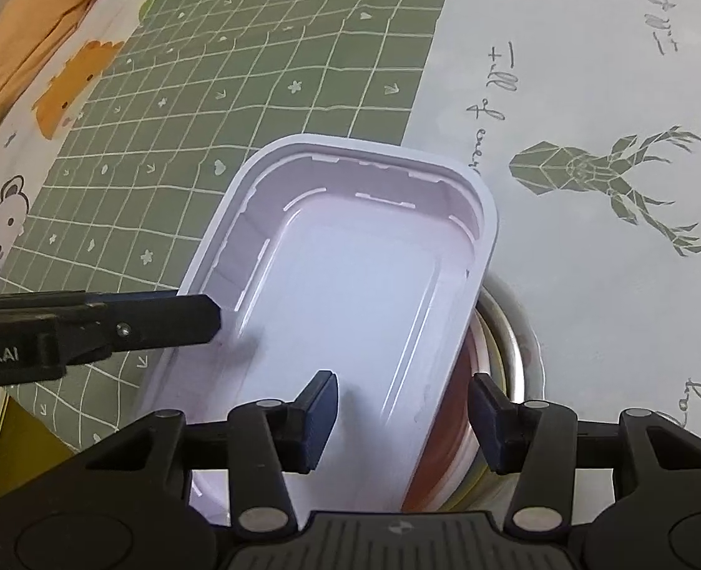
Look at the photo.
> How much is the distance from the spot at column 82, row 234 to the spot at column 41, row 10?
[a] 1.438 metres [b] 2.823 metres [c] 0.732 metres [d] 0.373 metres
[c] 0.732 metres
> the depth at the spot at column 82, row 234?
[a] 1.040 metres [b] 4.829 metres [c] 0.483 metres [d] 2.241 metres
[c] 0.483 metres
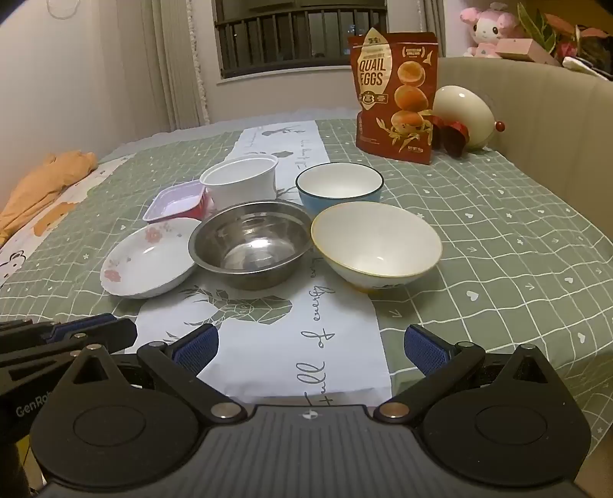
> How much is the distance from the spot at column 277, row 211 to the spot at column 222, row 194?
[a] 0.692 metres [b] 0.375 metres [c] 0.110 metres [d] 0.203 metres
[c] 0.110 metres
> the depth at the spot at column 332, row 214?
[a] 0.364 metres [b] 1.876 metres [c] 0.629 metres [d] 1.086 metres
[a] 0.364 metres
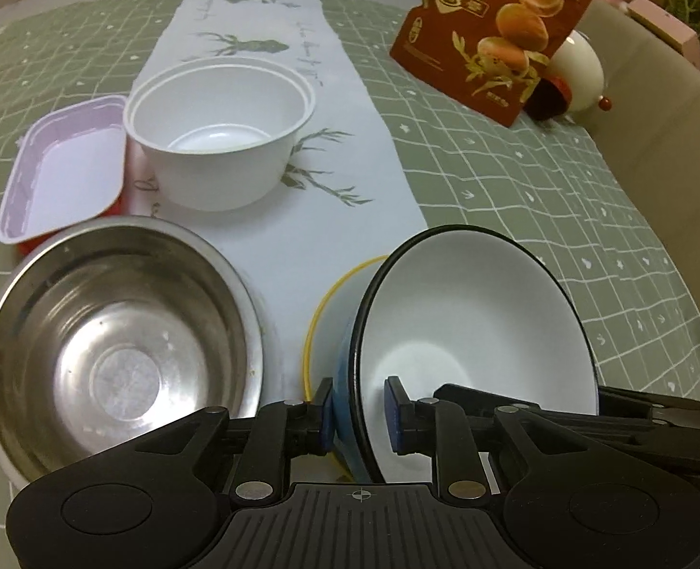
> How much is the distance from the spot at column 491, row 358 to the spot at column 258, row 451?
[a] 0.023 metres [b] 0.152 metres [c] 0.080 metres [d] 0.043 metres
[b] 0.152 metres
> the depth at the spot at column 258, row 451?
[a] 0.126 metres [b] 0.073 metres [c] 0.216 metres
[b] 0.073 metres
